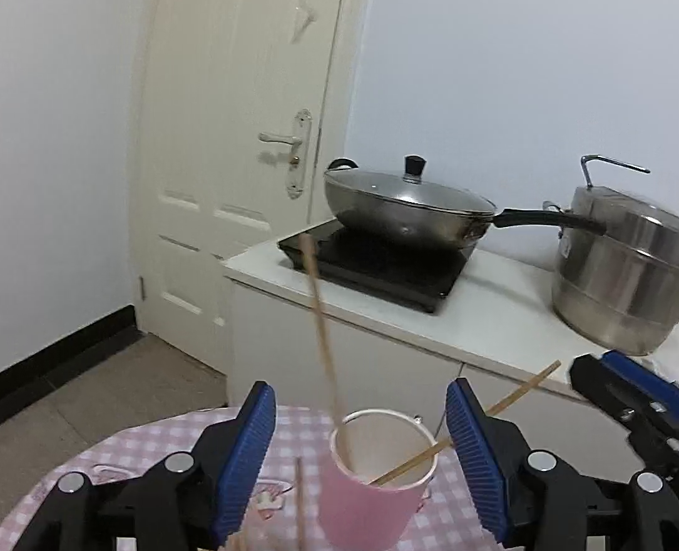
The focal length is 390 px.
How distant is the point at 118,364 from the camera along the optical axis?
1.429m

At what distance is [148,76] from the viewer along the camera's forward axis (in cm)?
122.9

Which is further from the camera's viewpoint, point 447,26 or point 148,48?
point 148,48

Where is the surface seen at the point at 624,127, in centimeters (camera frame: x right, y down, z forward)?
(63.6, -34.5, 65.2)

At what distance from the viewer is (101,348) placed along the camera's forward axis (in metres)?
1.482

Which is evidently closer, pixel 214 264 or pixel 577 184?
pixel 577 184

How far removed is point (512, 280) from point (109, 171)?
4.939ft

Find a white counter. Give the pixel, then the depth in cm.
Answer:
(496,318), 56.8 cm

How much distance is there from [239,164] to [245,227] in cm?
20.2

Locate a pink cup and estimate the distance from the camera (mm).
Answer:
(374, 499), 231 mm

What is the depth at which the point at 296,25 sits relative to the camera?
0.925 metres

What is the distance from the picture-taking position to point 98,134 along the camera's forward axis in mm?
1242

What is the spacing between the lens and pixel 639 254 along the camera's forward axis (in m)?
0.443

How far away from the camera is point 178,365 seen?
59.24 inches

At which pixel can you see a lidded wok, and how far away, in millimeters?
(408, 211), 562 millimeters

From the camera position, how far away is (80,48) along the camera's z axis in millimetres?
1005

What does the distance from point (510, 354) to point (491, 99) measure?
610 millimetres

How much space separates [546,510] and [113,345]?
183.8 centimetres

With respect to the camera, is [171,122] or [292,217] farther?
[171,122]

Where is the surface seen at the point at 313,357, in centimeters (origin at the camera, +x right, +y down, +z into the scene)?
(-4.0, 12.5, 58.3)
